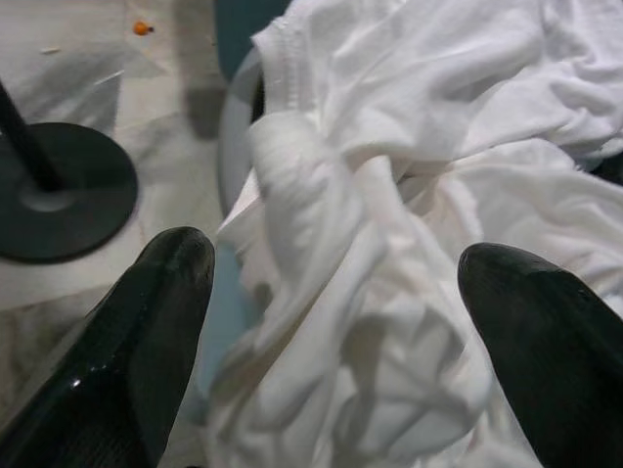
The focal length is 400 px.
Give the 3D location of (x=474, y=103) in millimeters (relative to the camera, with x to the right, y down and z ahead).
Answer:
(91, -73, 218)

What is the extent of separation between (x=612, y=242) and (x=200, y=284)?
16.3cm

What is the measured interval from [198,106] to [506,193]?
0.895 meters

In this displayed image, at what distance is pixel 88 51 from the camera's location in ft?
3.054

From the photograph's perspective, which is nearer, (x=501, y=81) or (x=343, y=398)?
(x=343, y=398)

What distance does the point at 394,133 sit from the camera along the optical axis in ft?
0.557

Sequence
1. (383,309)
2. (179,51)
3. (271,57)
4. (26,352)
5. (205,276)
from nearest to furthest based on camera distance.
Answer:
(205,276)
(383,309)
(271,57)
(26,352)
(179,51)

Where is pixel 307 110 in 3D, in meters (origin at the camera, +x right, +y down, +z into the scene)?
(-0.002, -0.072, 0.227)

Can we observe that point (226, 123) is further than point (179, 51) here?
No

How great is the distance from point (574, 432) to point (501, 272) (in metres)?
0.032

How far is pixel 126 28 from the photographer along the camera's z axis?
0.982m

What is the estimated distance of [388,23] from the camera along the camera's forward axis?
0.231 m

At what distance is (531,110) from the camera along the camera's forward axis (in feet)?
0.715

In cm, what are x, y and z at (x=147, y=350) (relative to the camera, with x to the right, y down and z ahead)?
(-2.6, 1.9, 6.3)

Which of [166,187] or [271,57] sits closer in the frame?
[271,57]

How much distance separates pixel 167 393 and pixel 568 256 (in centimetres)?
15.8

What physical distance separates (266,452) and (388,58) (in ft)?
0.640

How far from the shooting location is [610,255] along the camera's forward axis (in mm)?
155

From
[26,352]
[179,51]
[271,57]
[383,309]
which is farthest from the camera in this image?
[179,51]

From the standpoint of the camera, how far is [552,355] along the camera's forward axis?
6.8 centimetres

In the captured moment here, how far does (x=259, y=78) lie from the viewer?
0.231 metres

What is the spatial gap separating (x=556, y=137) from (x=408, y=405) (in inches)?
7.10

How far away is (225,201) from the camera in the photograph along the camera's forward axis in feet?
0.657
